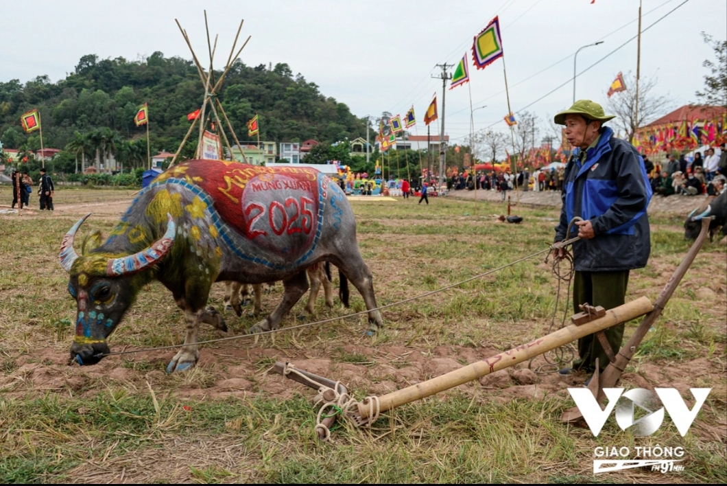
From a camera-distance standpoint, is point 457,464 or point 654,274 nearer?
point 457,464

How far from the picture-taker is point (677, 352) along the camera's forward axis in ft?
15.1

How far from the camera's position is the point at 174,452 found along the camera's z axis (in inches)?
111

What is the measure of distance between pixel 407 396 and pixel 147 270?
2.12 metres

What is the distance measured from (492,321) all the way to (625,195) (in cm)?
237

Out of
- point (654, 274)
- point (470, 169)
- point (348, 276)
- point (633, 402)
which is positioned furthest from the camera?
point (470, 169)

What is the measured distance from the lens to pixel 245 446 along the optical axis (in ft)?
9.47

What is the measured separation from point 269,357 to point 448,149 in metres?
72.4

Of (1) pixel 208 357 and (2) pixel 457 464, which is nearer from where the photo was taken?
(2) pixel 457 464

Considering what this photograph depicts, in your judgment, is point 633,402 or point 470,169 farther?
point 470,169

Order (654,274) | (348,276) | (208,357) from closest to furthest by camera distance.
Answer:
(208,357) → (348,276) → (654,274)

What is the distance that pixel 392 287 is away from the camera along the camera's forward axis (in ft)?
23.1

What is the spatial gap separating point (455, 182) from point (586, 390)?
41.4 m

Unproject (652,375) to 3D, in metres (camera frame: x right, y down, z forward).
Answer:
(2.16, 0.99, 4.11)

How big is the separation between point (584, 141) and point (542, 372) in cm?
173

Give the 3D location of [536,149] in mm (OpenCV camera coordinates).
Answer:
(17288, -9346, 54812)

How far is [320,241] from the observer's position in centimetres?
512

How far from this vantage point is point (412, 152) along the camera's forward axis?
204ft

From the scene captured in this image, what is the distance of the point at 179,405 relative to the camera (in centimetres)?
334

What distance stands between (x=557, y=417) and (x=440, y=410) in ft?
2.30

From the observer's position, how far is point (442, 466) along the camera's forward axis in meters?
2.68

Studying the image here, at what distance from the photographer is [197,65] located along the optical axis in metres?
9.42

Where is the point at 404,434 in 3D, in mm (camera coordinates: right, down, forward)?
(226, 1059, 3043)
